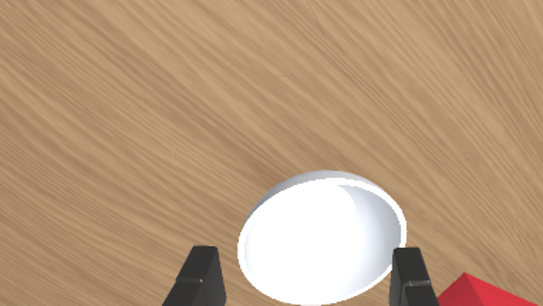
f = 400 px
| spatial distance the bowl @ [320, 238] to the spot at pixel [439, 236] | 8.4 cm |
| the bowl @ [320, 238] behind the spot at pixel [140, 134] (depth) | 3.5 cm |
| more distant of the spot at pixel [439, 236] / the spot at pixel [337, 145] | the spot at pixel [439, 236] |
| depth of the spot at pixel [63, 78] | 18.2 cm |
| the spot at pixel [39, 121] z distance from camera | 19.2 cm |
